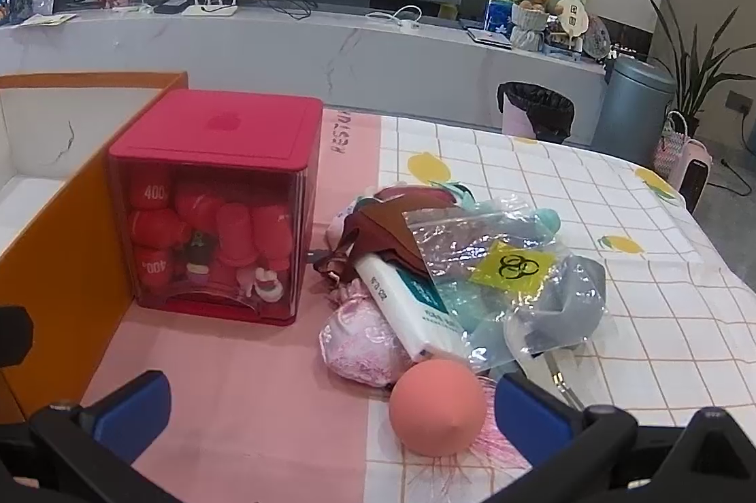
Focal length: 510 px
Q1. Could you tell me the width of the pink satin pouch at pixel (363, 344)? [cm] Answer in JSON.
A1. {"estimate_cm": 4.4}

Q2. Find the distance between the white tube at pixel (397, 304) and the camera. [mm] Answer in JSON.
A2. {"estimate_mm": 297}

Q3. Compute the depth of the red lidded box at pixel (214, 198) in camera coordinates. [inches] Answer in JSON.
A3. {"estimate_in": 11.5}

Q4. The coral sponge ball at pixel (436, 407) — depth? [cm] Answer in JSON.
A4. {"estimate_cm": 25.3}

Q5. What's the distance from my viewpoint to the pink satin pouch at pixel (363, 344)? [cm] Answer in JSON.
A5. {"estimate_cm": 29.7}

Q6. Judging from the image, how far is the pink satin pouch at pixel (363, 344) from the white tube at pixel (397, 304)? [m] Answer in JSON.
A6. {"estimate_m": 0.031}

